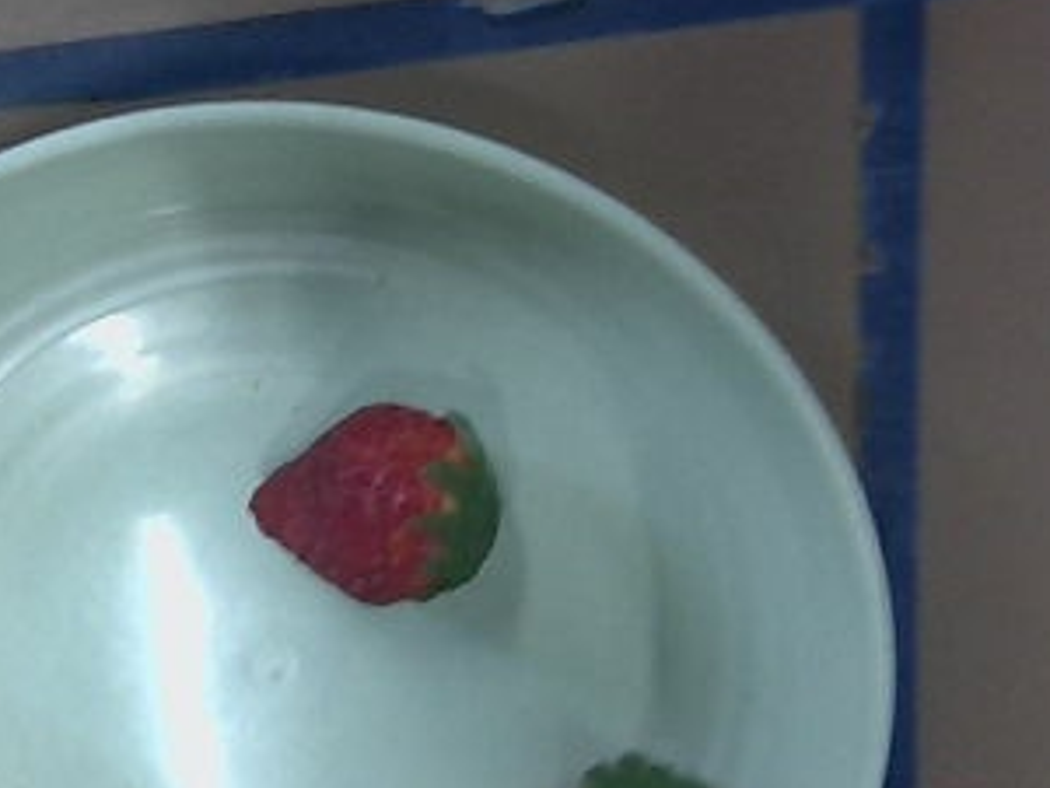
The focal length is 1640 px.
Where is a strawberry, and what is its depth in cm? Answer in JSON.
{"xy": [390, 506], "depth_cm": 24.4}
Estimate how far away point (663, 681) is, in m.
0.273
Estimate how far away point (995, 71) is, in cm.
24.7
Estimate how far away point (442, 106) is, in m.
0.251
